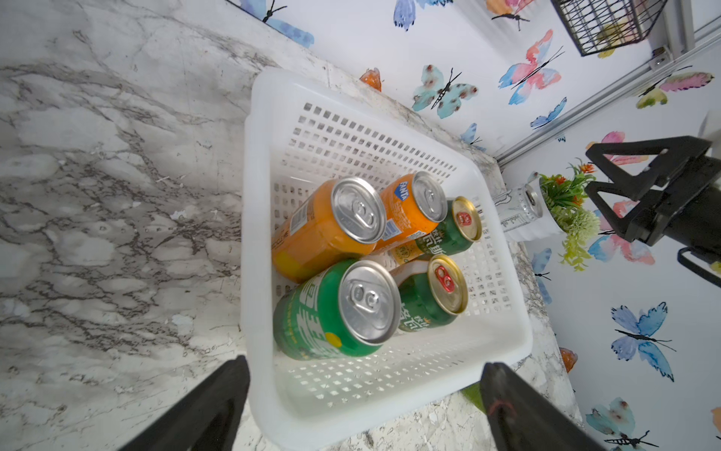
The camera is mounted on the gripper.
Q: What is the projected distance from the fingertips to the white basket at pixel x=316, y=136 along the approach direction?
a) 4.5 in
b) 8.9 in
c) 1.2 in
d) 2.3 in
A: b)
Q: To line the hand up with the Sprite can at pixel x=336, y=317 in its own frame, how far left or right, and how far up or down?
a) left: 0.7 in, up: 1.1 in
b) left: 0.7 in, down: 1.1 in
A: b)
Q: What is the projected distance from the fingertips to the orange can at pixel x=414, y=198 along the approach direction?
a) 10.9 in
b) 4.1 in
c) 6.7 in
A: c)
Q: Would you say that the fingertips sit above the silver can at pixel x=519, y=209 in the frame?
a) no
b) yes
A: a)
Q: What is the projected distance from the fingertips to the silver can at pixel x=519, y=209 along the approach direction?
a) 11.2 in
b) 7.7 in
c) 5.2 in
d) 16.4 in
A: a)
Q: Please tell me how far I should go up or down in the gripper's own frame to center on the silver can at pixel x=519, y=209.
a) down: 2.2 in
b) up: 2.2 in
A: a)
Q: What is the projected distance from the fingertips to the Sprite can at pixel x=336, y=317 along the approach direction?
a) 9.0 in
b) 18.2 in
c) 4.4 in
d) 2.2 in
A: d)
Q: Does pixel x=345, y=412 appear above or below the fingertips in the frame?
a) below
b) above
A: a)
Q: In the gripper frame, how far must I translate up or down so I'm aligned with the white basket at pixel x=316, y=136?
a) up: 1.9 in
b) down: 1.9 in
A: a)
